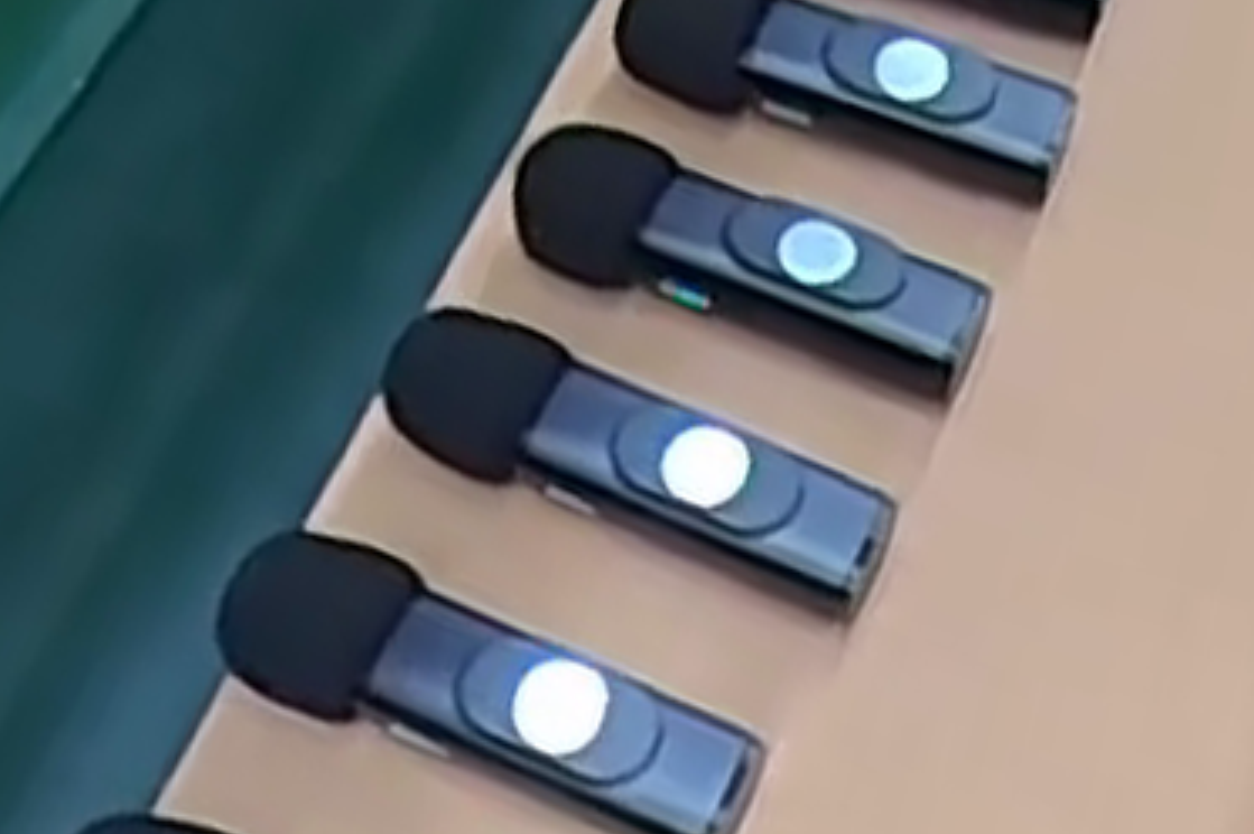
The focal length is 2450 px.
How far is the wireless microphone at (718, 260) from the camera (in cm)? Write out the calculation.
Edge pixels: (513, 179), (981, 333)
Real size across the view ≈ 6.4 cm
Size in the image = √((981 - 513)² + (333 - 179)²) = 493 px
Distance = focal length × real size / size in the image = 2450 × 6.4 / 493 = 31.8 cm
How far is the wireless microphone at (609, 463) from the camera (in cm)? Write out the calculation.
Edge pixels: (385, 362), (883, 550)
Real size across the view ≈ 6.5 cm
Size in the image = √((883 - 385)² + (550 - 362)²) = 532 px
Distance = focal length × real size / size in the image = 2450 × 6.5 / 532 = 29.9 cm
